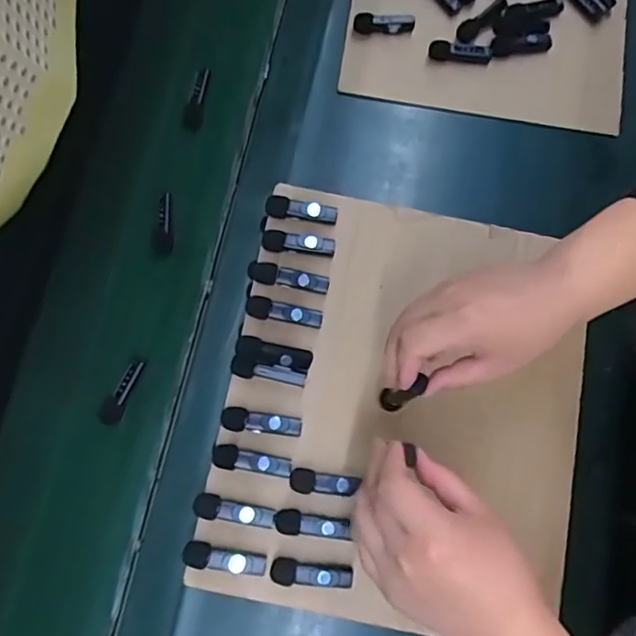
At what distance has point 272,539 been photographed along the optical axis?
0.45m

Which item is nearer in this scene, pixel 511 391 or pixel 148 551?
pixel 511 391

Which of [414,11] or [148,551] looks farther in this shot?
[414,11]

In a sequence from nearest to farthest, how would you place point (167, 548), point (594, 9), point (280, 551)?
point (280, 551) < point (167, 548) < point (594, 9)

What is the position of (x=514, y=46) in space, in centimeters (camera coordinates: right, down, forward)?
(20.6, -28.5, 59.5)

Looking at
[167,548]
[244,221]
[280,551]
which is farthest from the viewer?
[244,221]

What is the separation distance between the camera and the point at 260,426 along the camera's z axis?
18.33 inches

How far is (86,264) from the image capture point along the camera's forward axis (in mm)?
593

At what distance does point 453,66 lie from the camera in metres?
0.61

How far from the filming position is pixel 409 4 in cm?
61.7

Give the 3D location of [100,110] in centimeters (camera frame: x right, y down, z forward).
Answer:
(-20.9, -19.9, 54.4)

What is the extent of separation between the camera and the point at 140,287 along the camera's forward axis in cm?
60.2

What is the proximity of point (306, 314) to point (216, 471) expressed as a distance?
14.9 cm

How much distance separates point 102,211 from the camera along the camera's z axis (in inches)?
23.03

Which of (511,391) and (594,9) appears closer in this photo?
(511,391)

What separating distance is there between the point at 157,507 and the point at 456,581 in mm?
303

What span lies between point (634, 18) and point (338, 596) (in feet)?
2.30

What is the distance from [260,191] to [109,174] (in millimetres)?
157

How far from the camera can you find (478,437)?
44.7cm

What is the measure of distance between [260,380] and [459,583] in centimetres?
22.7

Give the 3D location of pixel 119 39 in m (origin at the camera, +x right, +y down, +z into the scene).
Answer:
(-0.211, -0.295, 0.599)

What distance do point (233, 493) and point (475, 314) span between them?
24.4 cm

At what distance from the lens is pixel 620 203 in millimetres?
364
